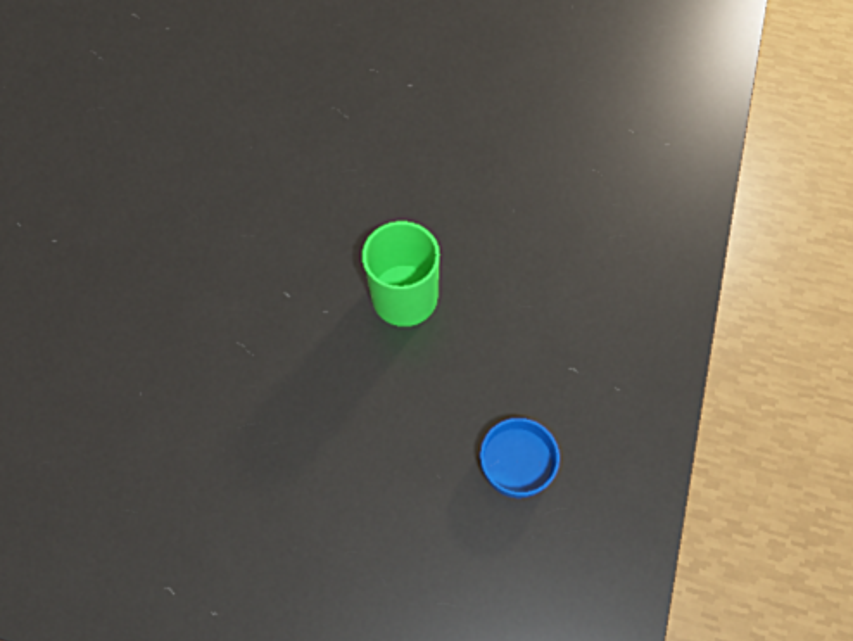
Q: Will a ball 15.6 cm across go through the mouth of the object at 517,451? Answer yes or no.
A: No.
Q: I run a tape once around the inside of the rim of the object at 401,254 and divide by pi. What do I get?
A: Roughly 7.1 cm.
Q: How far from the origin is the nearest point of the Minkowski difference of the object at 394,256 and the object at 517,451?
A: Roughly 14.8 cm.
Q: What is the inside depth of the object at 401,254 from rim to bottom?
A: Roughly 8.4 cm.
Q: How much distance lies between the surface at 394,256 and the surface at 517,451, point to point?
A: Roughly 24.9 cm.
